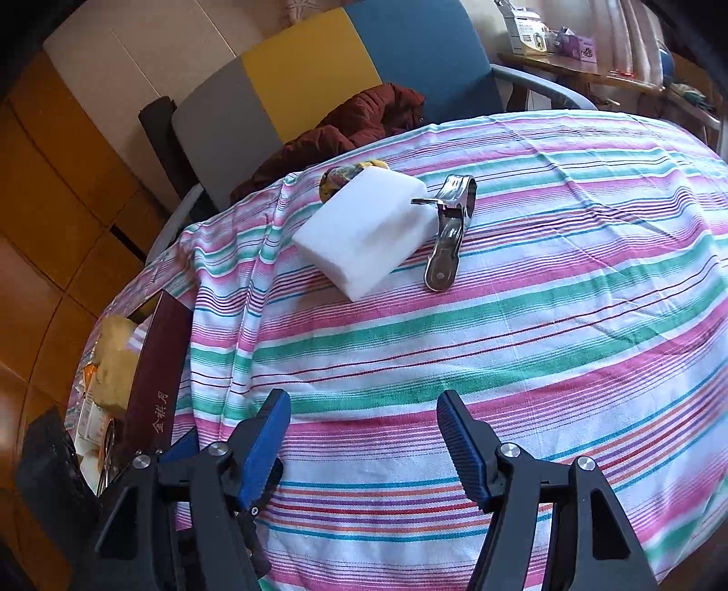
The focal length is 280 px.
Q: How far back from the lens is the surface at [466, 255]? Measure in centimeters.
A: Approximately 19.6 cm.
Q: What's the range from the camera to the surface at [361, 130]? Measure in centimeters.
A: Approximately 50.1 cm.
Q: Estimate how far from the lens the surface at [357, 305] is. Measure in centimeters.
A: Approximately 20.5 cm.
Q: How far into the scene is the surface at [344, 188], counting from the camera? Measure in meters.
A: Approximately 0.210 m.
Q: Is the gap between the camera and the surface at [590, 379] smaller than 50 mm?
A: Nope.
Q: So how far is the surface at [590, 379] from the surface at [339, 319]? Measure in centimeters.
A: Approximately 17.2 cm.
